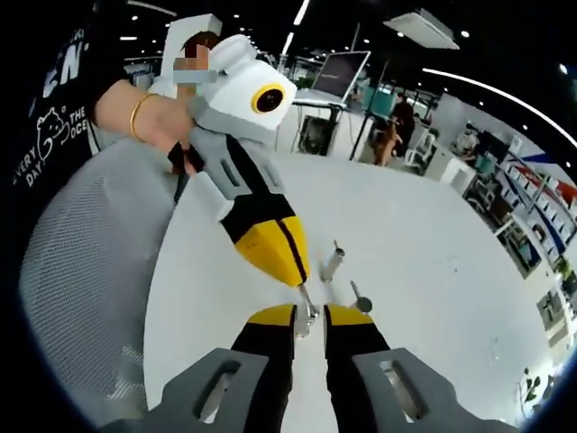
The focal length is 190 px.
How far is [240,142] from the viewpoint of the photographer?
15.0cm

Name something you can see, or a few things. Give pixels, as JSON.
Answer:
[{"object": "cotter pin", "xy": [305, 294]}]

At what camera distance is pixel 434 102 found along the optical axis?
368.1 cm

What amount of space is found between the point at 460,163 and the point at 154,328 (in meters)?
3.81

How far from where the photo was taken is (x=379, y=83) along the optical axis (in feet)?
4.32

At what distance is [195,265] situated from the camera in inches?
9.24

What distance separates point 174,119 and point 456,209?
88.5 centimetres

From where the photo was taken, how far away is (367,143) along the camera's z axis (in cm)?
232.9

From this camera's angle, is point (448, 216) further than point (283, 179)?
Yes

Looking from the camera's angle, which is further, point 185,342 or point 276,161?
point 276,161

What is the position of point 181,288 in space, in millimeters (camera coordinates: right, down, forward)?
(-155, 88, 204)

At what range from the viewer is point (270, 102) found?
0.409 feet

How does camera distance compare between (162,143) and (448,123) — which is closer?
(162,143)

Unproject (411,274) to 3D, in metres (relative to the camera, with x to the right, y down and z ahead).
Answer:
(0.203, 0.098, 0.298)

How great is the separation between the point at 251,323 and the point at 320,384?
0.15 meters

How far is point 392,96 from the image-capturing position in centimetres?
134.0

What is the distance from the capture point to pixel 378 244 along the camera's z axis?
343 mm

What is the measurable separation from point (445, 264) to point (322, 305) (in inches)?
12.56
